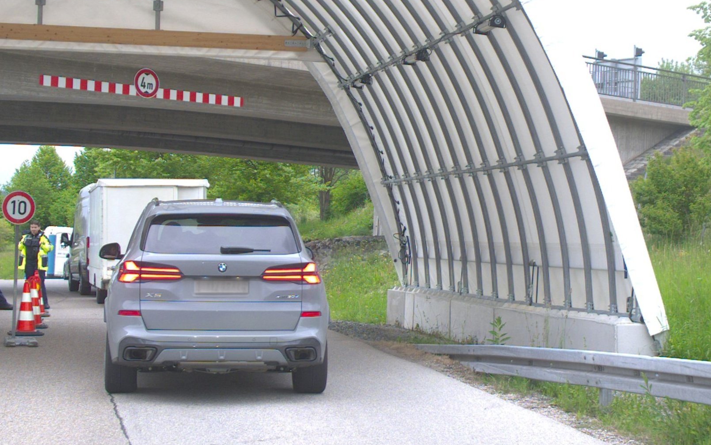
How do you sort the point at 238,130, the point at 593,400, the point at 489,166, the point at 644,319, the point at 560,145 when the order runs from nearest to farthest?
the point at 593,400 → the point at 644,319 → the point at 560,145 → the point at 489,166 → the point at 238,130

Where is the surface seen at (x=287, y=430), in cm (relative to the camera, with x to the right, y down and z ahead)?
(-51, 155, 1137)

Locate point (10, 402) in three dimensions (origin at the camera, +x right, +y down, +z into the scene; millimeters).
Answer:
(-2942, 1525, 12866)

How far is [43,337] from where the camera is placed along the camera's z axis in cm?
2078

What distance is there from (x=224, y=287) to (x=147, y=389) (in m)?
1.55

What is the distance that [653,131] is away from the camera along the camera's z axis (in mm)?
48534

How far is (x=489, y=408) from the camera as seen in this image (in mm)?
13157

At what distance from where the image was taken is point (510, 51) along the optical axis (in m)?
17.8

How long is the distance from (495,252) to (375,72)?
4.16 m

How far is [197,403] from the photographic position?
13029mm

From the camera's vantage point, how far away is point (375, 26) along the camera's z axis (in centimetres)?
2256

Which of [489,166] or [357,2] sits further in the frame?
[357,2]

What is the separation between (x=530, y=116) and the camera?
18.4 m

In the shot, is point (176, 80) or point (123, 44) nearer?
point (123, 44)

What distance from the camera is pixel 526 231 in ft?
65.4

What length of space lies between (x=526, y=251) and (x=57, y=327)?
23.8 feet

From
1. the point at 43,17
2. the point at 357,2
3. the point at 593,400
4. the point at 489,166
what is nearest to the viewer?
the point at 593,400

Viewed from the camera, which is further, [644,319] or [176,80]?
[176,80]

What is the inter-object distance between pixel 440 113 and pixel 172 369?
402 inches

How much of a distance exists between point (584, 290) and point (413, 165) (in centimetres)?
676

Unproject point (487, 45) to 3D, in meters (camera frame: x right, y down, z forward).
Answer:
(1.61, -2.14, 18.54)

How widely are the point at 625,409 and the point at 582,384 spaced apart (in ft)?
2.20

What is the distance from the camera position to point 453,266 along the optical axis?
23.7 m
